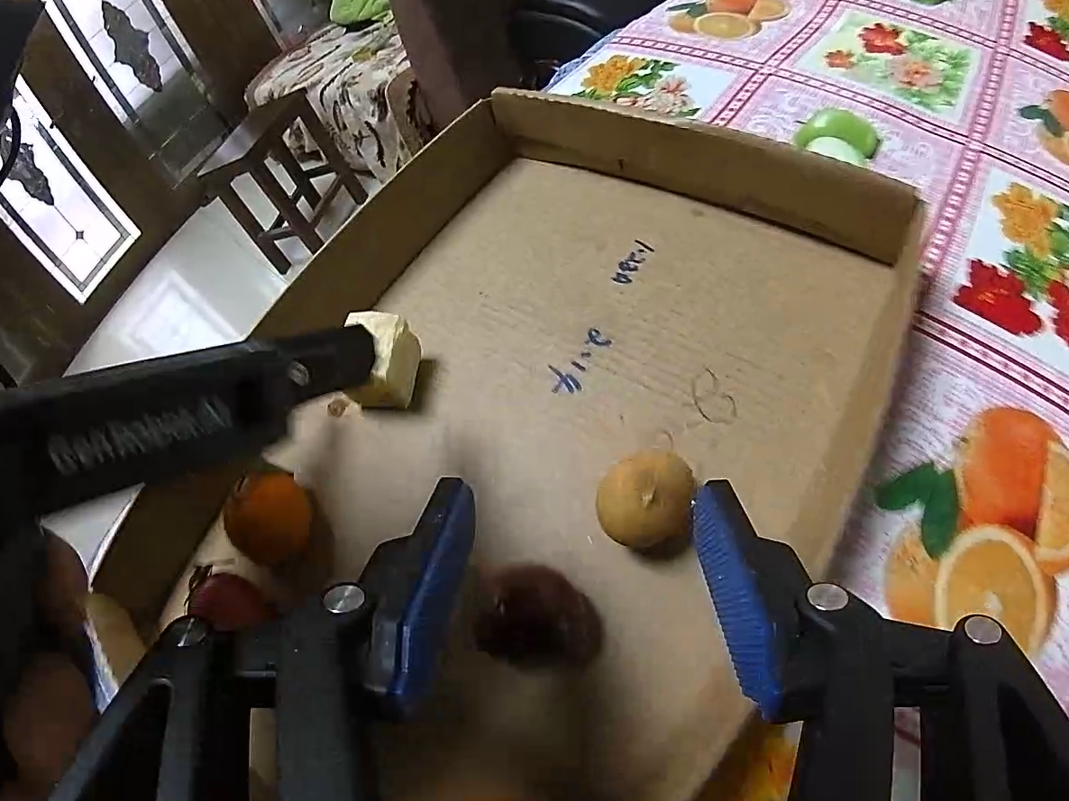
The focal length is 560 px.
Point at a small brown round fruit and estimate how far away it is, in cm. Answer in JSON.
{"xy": [644, 495], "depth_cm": 14.0}
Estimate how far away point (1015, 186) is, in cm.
19.2
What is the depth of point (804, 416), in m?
0.165
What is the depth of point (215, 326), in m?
1.718
